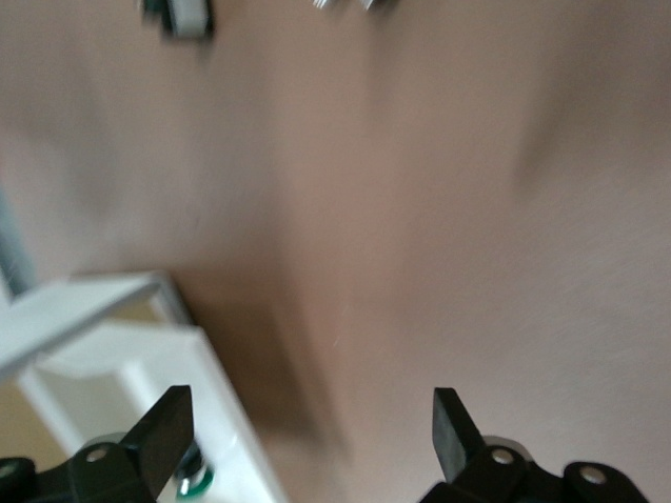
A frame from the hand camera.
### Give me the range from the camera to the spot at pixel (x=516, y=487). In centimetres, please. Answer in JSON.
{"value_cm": 9.3}

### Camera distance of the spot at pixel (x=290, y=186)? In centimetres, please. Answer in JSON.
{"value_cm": 30.4}

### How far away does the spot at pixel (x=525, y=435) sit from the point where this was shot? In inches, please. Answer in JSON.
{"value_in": 10.7}

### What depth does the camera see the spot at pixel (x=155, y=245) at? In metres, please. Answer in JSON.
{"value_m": 0.463}

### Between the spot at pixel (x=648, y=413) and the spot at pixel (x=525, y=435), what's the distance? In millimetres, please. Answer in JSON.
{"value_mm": 77}

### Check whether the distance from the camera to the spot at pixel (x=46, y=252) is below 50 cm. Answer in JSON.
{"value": false}

